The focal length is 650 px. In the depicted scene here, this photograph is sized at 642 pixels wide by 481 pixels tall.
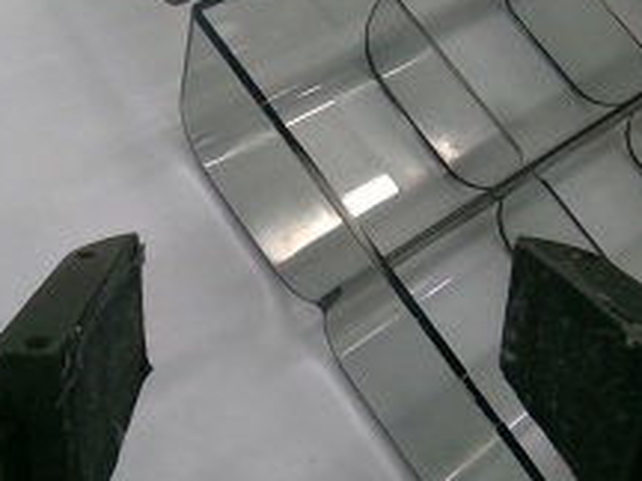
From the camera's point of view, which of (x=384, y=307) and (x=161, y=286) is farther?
(x=161, y=286)

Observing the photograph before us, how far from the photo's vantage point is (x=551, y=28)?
220 mm

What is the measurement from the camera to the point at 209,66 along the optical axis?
0.132 metres

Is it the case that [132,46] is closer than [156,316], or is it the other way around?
[156,316]

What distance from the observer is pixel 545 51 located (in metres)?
0.215

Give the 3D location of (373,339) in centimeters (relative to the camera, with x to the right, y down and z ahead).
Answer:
(1.0, 2.0, 13.1)

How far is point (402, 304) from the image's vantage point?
0.377ft

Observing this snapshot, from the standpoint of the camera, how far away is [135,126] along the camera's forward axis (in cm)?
16.4

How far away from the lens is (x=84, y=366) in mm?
71

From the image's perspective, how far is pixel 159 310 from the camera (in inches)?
5.78

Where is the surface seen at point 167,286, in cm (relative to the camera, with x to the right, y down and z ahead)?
(-3.6, 1.1, 15.0)

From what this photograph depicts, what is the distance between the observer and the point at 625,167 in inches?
8.05

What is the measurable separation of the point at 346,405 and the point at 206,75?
8.1 centimetres

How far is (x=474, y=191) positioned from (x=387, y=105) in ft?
0.112

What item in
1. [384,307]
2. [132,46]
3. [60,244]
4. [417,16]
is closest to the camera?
[384,307]

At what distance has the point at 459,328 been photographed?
166 millimetres

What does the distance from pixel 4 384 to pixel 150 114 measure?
0.372ft

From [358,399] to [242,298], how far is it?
3.6 cm

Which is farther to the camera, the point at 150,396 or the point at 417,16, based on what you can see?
the point at 417,16

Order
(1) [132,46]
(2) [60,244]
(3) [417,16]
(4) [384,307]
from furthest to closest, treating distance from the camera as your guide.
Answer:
(3) [417,16], (1) [132,46], (2) [60,244], (4) [384,307]

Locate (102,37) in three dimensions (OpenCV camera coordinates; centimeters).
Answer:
(-5.9, -5.5, 17.2)

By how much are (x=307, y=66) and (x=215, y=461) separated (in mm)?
107

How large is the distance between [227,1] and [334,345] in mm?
78
